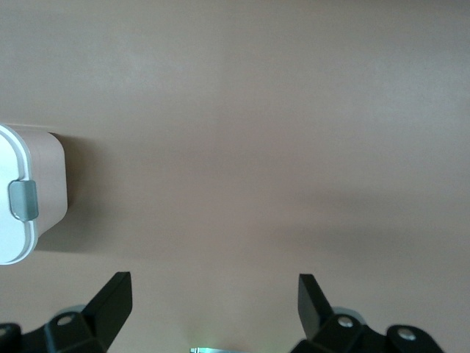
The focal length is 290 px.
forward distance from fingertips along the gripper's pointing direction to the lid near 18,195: 27.8 cm
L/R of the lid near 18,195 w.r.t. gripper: left
